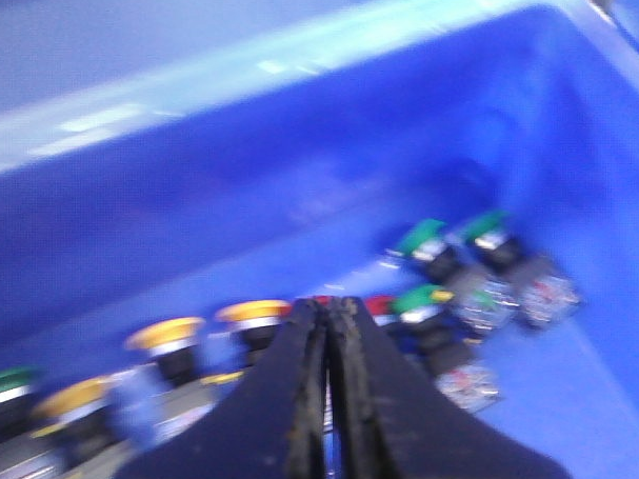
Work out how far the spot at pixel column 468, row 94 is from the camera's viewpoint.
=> Roughly 28.8 centimeters
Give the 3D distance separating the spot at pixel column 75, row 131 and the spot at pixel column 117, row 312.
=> Roughly 14.9 centimeters
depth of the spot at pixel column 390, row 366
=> Roughly 8.3 centimeters
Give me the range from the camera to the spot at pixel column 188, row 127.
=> Roughly 22.4 centimeters
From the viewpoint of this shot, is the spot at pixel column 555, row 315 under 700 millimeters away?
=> Yes
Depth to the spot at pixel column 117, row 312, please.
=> Roughly 32.8 centimeters
